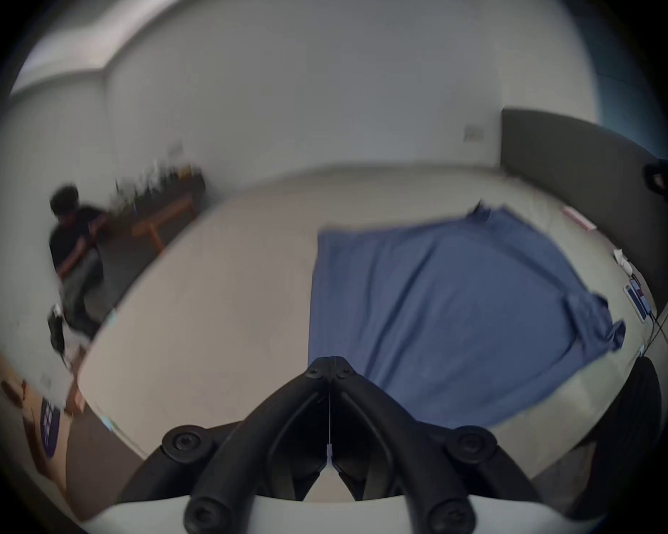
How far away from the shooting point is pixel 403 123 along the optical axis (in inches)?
41.77

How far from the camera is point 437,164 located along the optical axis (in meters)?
1.09

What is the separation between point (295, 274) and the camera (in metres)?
0.43

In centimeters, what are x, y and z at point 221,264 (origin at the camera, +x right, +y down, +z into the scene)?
(-31.6, -0.7, 51.9)

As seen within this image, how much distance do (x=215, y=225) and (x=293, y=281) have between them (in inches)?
24.58

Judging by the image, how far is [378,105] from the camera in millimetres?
999

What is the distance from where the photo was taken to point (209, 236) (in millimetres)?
709

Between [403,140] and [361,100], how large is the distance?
0.37m

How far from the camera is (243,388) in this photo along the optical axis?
0.793 feet

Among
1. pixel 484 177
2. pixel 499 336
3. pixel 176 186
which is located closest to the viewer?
pixel 499 336

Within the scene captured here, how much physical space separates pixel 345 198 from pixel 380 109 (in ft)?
2.67

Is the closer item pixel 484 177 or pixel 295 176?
pixel 484 177

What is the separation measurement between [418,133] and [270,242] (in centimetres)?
122.0

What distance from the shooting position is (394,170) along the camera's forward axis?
1.04 metres

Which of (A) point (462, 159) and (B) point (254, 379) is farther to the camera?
(A) point (462, 159)

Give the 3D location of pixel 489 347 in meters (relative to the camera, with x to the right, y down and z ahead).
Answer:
(0.227, 0.116, 0.226)

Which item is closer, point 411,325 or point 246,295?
point 411,325

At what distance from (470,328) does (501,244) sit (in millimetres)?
294

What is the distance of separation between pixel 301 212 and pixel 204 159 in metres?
1.14

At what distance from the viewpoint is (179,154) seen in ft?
3.70

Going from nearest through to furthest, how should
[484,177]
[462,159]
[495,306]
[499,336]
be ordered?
1. [499,336]
2. [495,306]
3. [484,177]
4. [462,159]

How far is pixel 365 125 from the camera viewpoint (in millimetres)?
1088

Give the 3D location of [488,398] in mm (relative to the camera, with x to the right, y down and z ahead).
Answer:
(196, 165, 173)
